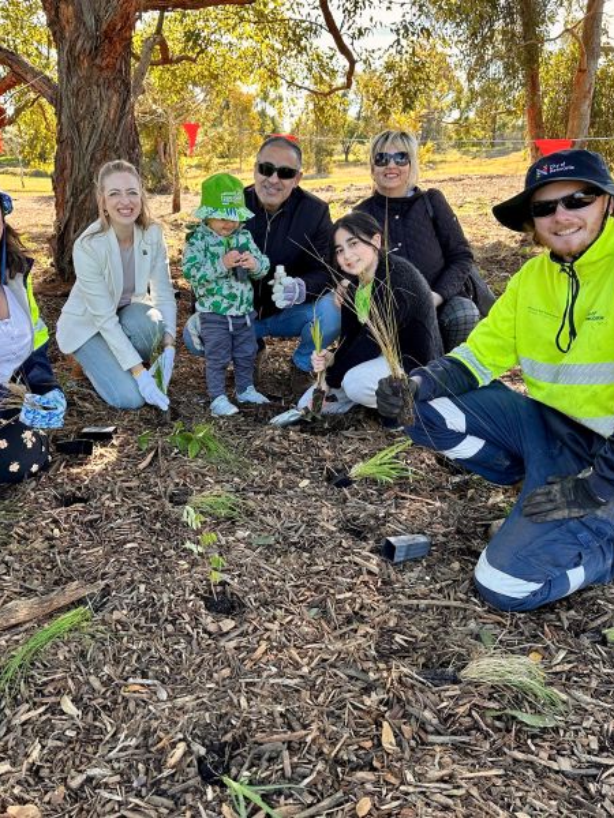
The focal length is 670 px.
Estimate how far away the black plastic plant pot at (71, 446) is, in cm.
326.0
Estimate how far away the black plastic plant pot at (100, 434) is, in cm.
338.5
